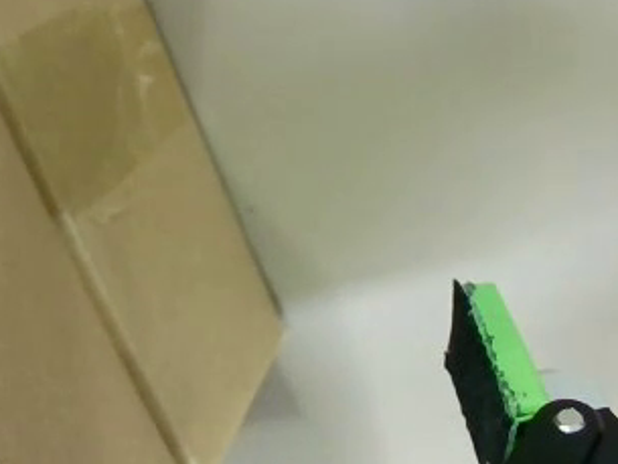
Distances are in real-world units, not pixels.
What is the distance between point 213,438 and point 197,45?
147 mm

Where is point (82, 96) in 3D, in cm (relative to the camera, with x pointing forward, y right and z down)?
(21.6, -6.9, -4.1)

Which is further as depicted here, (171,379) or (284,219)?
(284,219)

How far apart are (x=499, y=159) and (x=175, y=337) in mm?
133

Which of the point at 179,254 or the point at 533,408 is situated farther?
the point at 179,254

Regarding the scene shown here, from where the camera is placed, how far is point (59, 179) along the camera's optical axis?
7.69 inches

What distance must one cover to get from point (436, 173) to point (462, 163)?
11 millimetres

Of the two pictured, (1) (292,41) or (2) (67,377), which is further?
(1) (292,41)

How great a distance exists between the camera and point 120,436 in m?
0.185

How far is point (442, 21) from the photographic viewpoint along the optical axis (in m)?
0.252

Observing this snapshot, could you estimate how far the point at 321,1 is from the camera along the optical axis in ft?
0.851

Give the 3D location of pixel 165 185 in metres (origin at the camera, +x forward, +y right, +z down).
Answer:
(0.253, -0.050, -0.016)

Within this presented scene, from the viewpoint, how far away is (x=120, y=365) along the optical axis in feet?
0.666

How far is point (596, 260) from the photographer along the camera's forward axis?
278 mm

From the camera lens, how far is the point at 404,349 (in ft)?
1.040

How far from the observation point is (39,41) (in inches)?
7.87

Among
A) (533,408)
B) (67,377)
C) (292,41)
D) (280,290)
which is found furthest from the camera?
(280,290)

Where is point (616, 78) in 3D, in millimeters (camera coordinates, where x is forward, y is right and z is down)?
(246, 111, -52)

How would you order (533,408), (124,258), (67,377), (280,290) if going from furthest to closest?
1. (280,290)
2. (124,258)
3. (67,377)
4. (533,408)

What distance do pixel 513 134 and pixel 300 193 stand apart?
87 millimetres

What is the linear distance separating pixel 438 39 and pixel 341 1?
1.48 inches

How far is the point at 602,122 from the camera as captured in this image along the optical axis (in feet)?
0.833

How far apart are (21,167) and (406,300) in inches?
6.94
